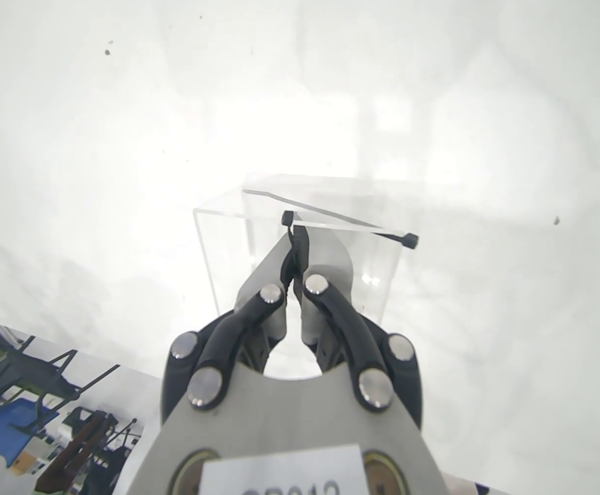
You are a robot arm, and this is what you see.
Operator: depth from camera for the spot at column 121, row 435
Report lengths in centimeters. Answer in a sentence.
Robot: The spot at column 121, row 435 sits 417 cm from the camera.
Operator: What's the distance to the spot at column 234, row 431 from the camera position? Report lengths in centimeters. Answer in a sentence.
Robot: Seen from the camera, the spot at column 234, row 431 lies at a depth of 6 cm.
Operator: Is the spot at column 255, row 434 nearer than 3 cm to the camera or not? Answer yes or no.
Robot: No
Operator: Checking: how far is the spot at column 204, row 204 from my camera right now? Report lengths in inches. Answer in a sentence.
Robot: The camera is separated from the spot at column 204, row 204 by 6 in.
